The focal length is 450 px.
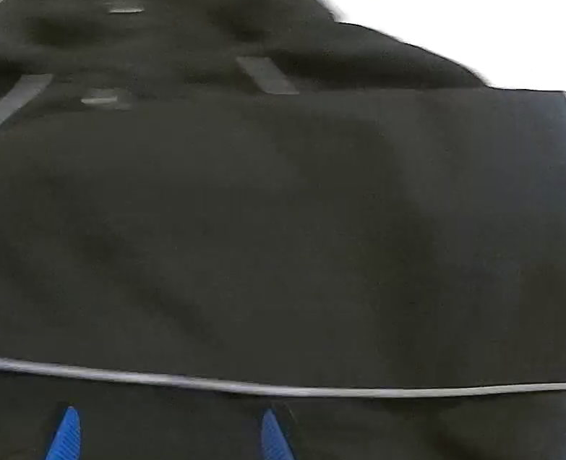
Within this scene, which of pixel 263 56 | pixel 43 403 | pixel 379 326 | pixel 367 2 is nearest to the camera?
pixel 43 403

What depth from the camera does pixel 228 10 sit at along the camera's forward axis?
28.0cm

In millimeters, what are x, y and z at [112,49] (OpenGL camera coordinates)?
(-100, 118, -252)

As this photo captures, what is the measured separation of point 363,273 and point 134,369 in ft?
0.323

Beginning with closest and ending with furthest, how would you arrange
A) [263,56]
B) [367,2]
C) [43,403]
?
[43,403], [263,56], [367,2]

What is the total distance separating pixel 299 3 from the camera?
0.299 m

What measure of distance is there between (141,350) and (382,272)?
103mm

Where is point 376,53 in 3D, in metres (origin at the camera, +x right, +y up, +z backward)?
(0.067, 0.117, -0.278)

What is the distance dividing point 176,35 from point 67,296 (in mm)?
194

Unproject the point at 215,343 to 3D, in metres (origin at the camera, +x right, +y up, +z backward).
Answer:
(-0.024, -0.041, -0.154)

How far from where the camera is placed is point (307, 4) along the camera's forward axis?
0.302 meters

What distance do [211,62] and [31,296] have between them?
0.596 feet

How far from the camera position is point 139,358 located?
0.145 m

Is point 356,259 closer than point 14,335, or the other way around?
point 14,335

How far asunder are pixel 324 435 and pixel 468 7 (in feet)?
1.330

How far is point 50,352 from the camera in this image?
0.447ft

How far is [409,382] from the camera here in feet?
0.557

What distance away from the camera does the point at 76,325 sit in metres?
0.143

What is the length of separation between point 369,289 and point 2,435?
0.151 meters

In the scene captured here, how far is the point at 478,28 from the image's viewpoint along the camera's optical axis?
36.0 cm

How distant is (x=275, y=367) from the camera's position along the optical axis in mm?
158

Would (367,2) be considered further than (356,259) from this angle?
Yes
